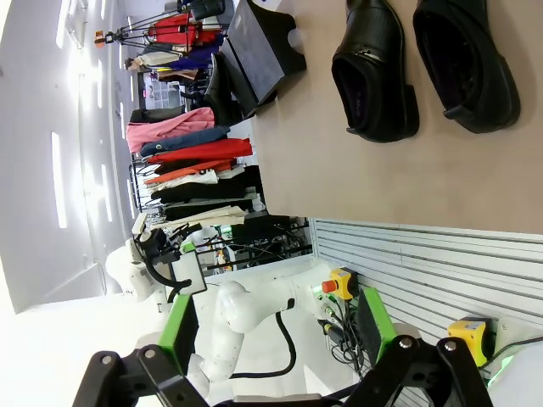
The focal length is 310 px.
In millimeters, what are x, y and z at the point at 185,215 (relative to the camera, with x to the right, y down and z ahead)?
(-636, 55, 2167)

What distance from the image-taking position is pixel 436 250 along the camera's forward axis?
22.41 inches

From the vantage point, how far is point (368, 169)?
0.536m

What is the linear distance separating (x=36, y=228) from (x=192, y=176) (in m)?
2.078

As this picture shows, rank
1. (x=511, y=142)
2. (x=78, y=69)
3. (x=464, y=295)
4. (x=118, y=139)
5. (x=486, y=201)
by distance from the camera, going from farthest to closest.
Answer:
1. (x=118, y=139)
2. (x=78, y=69)
3. (x=464, y=295)
4. (x=486, y=201)
5. (x=511, y=142)

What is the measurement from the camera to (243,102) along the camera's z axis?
0.963 metres

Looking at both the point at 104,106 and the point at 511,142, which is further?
the point at 104,106

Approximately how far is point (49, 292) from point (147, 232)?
113.73 inches

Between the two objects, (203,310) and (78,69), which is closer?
(203,310)

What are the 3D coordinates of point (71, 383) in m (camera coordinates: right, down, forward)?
(-1.064, 0.926, 1.184)

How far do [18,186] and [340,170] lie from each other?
10.565 feet

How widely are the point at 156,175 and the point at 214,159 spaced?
43.5cm

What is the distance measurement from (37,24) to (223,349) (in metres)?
4.219

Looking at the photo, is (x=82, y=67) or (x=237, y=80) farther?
(x=82, y=67)

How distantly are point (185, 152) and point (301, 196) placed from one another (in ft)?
4.789

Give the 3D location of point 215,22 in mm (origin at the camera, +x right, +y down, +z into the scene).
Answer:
(-865, -2799, 4006)

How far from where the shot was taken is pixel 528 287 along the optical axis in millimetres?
360

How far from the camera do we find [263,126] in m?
1.047

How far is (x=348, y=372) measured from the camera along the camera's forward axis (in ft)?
3.443

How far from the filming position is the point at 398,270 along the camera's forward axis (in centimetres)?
70.5

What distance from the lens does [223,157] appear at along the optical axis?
7.146ft

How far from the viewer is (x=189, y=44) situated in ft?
13.788

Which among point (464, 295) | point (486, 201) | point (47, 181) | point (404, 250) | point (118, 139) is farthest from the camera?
point (118, 139)
